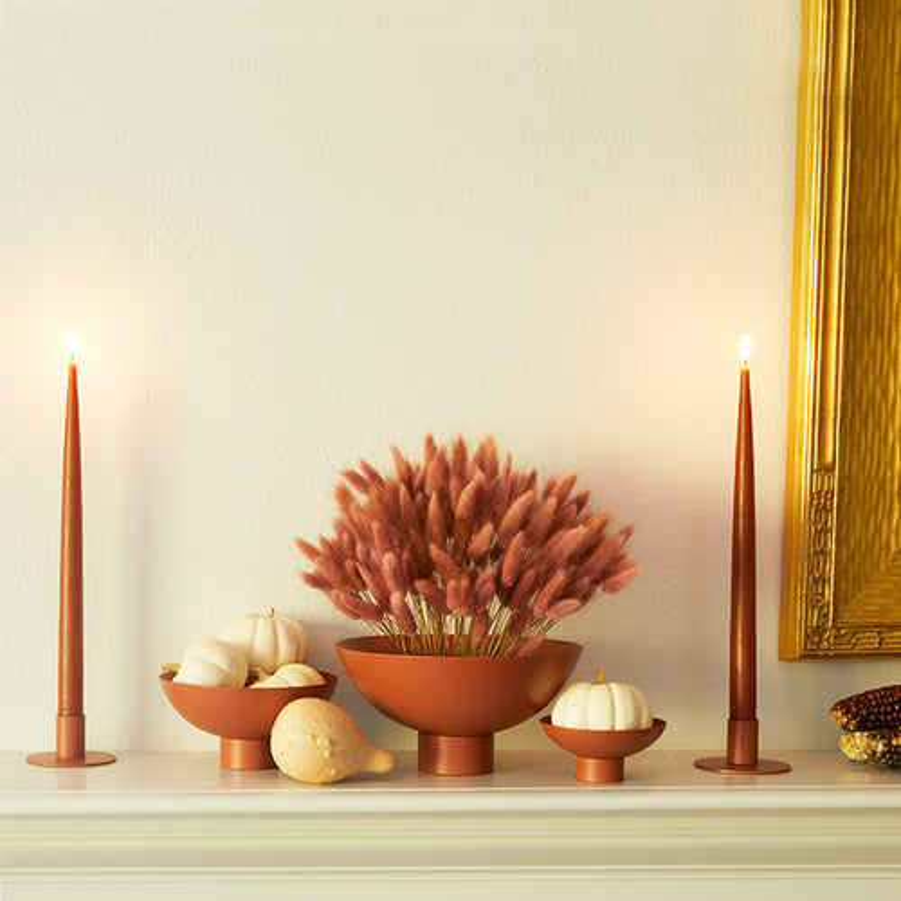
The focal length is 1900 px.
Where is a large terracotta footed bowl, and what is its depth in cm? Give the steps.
Pixel: (456, 696)
Opposite edges: (361, 692), (552, 698)
Span in the image = √((552 − 361)² + (698 − 692)²) = 191 px
Physical span ≈ 18.6 cm
Distance = focal length × physical span / span in the image = 1900 × 18.6 / 191 = 185.0 cm
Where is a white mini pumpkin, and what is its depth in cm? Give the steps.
Pixel: (602, 707)
Opposite edges: (554, 705), (649, 709)
Span in the image = √((649 − 554)² + (709 − 705)²) = 95 px
Physical span ≈ 9.2 cm
Distance = focal length × physical span / span in the image = 1900 × 9.2 / 95 = 184.0 cm
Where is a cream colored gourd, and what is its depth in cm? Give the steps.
Pixel: (323, 743)
Opposite edges: (273, 727), (393, 766)
Span in the image = √((393 − 273)² + (766 − 727)²) = 126 px
Physical span ≈ 12.1 cm
Distance = focal length × physical span / span in the image = 1900 × 12.1 / 126 = 182.5 cm
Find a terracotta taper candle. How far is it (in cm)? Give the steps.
Pixel: (743, 602)
Opposite edges: (743, 772), (746, 336)
Span in the image = √((746 − 743)² + (772 − 336)²) = 436 px
Physical span ≈ 44.1 cm
Distance = focal length × physical span / span in the image = 1900 × 44.1 / 436 = 192.2 cm
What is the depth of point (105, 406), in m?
2.004
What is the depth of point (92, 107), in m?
2.007
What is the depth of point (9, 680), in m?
1.979
